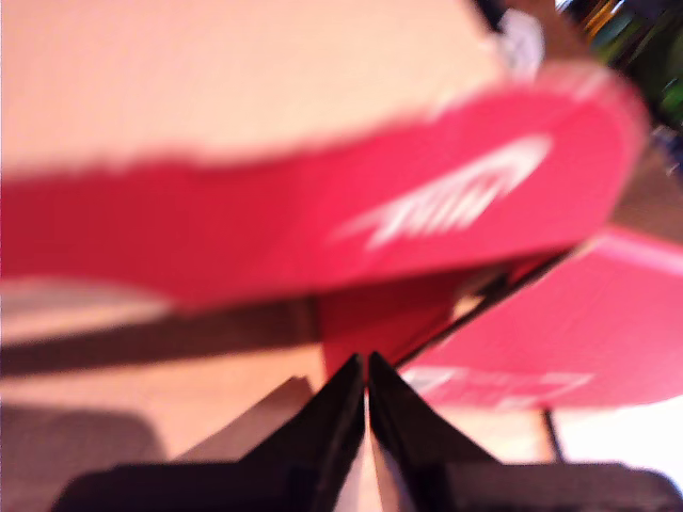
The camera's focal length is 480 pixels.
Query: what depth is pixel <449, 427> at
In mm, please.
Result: 90 mm
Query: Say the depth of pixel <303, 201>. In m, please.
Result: 0.069 m
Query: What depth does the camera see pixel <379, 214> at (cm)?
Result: 7.4 cm
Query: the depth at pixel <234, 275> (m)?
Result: 0.083 m
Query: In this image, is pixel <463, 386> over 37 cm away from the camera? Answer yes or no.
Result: No
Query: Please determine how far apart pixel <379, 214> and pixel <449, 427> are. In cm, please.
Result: 4.4 cm
